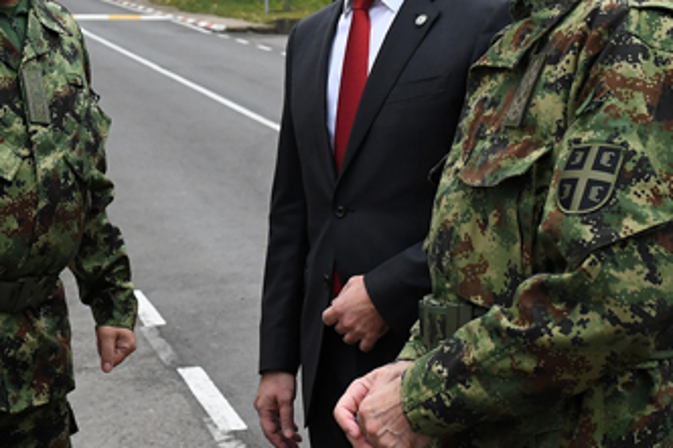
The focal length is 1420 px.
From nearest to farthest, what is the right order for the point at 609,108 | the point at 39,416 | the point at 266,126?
the point at 609,108 → the point at 39,416 → the point at 266,126

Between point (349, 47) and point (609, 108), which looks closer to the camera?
point (609, 108)

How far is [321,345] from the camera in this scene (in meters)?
3.26

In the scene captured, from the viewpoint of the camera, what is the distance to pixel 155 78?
2205cm

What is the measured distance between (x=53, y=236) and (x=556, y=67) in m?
1.29

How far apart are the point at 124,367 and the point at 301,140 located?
12.3 ft

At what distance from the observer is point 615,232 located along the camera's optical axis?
203cm

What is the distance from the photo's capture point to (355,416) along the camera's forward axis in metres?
2.32

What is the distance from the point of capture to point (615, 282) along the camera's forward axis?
204 centimetres

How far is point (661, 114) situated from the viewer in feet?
6.86

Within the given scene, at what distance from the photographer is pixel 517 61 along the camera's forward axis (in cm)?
230

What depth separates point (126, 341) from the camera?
3.48 m

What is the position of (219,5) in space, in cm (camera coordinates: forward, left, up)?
(4102, 341, 640)

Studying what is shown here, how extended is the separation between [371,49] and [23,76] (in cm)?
81

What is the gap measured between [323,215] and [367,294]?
0.32m

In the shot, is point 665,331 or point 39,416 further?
point 39,416

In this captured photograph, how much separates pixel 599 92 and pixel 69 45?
1.59 m

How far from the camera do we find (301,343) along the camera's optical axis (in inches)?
134

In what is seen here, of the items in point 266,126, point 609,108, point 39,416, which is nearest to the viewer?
point 609,108

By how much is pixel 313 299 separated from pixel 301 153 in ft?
1.17

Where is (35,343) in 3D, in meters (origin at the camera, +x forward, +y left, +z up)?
(3.03, 0.65, -0.26)

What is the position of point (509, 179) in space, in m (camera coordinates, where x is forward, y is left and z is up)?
(2.19, -0.27, 0.07)

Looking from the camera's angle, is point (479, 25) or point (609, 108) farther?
point (479, 25)
